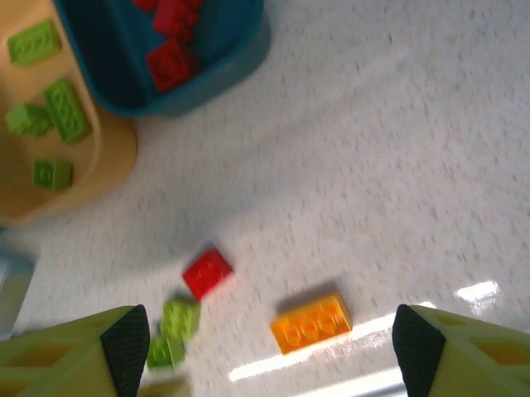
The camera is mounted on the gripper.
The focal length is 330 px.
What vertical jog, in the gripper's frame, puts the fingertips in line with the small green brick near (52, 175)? down 2.1 inches
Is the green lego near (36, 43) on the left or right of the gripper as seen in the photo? left
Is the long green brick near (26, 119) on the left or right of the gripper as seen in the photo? left
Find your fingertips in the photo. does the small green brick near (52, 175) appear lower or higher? higher
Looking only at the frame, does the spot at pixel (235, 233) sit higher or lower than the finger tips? higher
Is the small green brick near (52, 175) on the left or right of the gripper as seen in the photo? left
